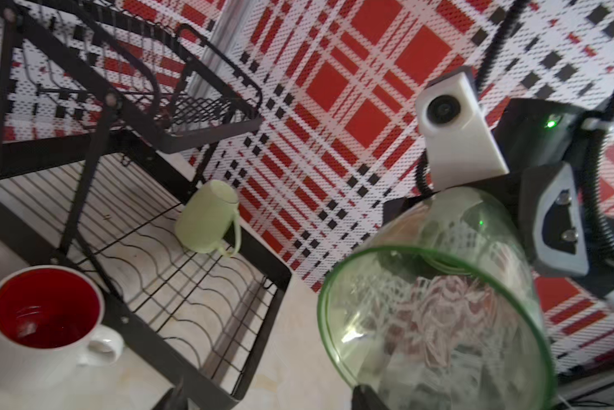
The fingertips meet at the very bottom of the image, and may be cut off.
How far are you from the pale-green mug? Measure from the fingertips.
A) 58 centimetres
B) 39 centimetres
B

